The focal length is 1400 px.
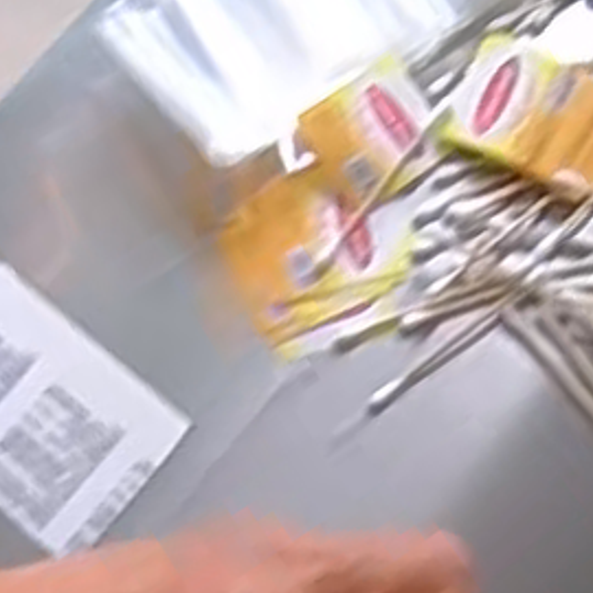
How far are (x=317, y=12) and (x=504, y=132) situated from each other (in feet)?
0.260

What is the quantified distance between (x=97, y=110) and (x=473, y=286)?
14.9 cm

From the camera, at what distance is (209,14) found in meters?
0.487

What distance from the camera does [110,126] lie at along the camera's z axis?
19.84 inches

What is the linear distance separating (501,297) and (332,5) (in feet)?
0.394

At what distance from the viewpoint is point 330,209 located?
0.471 meters

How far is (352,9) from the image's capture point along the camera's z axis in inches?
19.40

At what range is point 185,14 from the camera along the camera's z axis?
1.597 feet

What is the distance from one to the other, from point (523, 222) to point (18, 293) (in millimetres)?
171

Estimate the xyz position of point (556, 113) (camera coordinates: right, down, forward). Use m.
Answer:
(0.086, -0.060, 0.457)

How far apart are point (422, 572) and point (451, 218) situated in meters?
0.162

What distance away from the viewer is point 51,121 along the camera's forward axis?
0.503m

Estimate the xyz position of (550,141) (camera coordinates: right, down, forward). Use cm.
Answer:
(8.3, -5.1, 45.7)

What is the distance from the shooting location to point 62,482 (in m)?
0.462

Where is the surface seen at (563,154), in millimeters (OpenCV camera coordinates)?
(88, -47, 457)

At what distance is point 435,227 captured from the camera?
46.5cm

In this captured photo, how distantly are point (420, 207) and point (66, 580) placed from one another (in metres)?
0.188

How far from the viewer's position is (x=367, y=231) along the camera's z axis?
467mm
